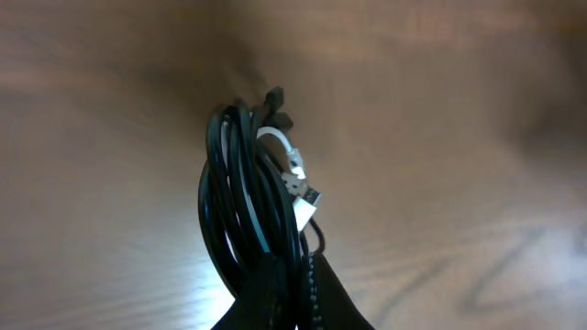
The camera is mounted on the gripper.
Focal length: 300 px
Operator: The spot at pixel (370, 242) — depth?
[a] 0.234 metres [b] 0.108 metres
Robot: a
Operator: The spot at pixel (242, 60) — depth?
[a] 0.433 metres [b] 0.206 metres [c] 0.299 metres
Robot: b
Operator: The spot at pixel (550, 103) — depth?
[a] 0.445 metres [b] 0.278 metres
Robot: b
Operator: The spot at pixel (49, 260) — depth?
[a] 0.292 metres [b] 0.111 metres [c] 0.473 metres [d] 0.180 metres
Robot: d
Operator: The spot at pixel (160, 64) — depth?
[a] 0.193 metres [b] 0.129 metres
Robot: a
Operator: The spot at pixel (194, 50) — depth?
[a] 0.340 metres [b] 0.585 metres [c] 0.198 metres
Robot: c
